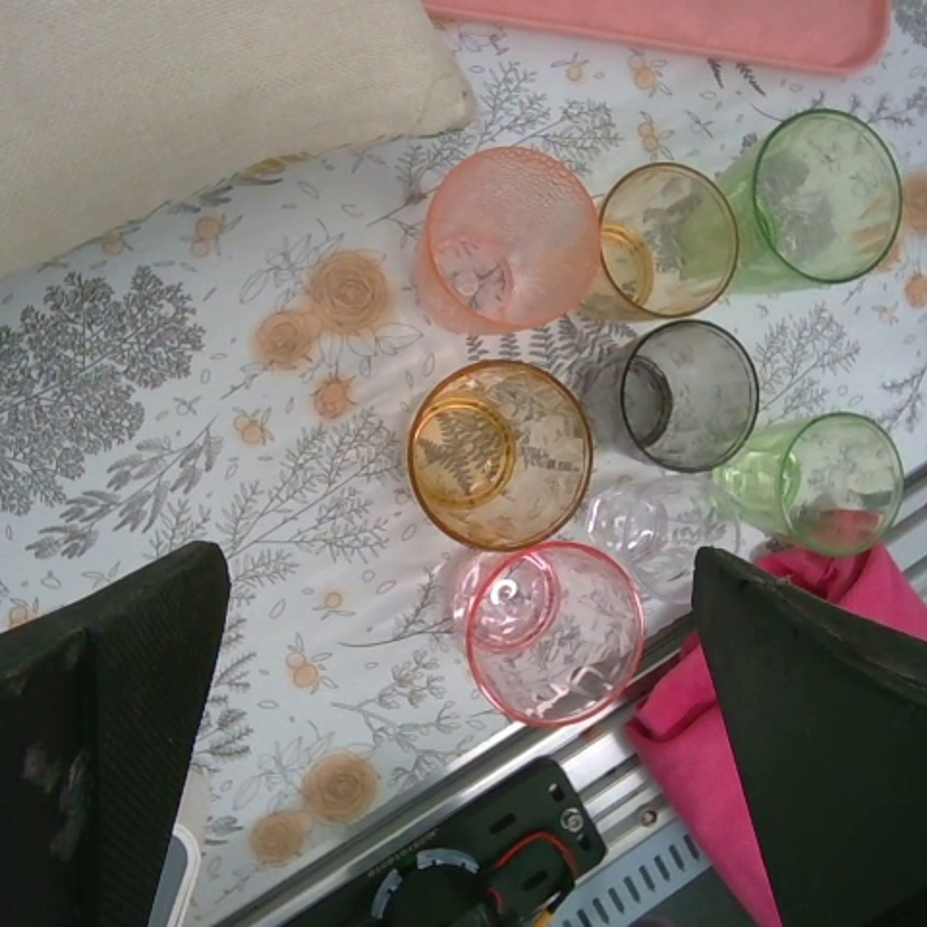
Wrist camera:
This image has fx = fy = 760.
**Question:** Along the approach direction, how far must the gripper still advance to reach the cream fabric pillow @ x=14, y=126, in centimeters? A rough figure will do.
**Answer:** roughly 17 centimeters

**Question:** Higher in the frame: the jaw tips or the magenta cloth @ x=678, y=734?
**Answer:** the jaw tips

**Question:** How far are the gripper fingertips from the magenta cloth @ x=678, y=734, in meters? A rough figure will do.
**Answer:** roughly 0.31 meters

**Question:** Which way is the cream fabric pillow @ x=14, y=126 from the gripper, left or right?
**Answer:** left

